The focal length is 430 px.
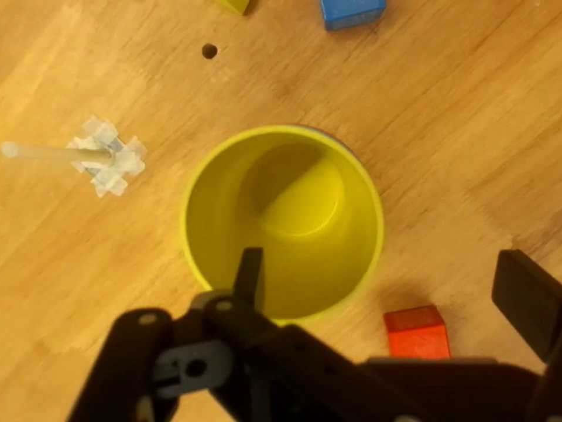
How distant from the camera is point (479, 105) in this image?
263mm

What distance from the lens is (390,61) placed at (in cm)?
26.3

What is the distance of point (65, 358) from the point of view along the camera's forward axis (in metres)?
0.336

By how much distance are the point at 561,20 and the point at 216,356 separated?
0.271 m

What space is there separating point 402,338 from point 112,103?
24.4 cm

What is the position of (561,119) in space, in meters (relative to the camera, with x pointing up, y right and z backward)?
(0.057, 0.173, -0.259)

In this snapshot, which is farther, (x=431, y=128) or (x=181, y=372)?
(x=431, y=128)

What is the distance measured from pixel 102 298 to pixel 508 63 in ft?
1.040

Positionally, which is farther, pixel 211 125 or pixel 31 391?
pixel 31 391

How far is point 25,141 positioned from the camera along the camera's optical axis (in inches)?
11.86

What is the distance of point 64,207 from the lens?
309 millimetres

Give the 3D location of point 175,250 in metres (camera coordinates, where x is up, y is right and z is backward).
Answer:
(-0.028, -0.074, -0.307)

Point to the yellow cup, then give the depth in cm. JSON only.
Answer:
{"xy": [295, 193], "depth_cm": 28.4}

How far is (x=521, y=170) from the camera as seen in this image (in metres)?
0.268

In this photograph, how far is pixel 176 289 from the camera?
31.3 cm

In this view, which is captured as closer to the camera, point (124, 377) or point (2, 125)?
point (124, 377)

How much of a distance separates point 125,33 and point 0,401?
0.990ft

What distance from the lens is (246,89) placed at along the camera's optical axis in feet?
0.908
